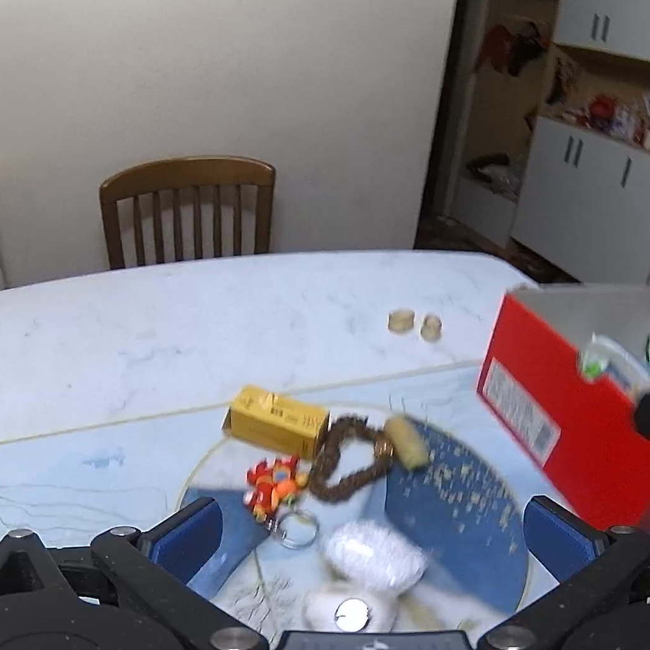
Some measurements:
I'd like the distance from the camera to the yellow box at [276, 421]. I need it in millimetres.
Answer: 338mm
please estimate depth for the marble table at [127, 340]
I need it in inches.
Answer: 17.4in
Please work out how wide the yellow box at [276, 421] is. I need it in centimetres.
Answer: 4.3cm
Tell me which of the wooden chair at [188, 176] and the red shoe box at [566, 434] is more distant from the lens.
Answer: the wooden chair
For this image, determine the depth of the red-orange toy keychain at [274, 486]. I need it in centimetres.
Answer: 31.7cm
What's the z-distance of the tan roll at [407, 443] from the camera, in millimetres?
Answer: 360mm
